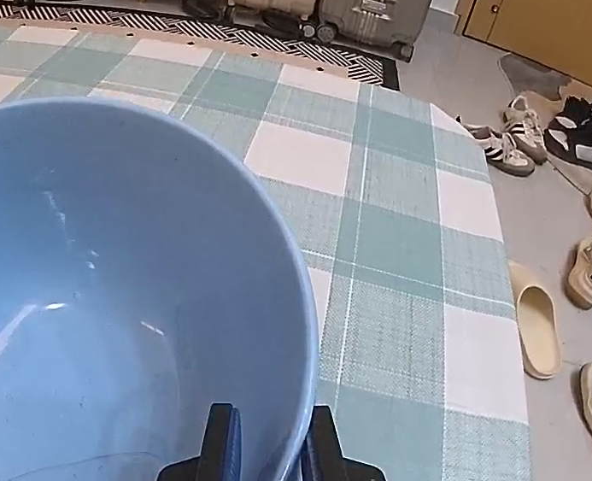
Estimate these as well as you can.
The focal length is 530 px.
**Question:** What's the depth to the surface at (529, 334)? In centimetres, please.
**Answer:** 102.1

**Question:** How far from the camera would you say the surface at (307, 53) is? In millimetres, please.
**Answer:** 1785

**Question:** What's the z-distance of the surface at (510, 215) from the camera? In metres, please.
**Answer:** 1.352

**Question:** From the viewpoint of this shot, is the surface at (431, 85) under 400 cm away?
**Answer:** Yep

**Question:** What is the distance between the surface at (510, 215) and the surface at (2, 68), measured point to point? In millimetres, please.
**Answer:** 1254

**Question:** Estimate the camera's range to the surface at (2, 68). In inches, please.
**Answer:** 19.1

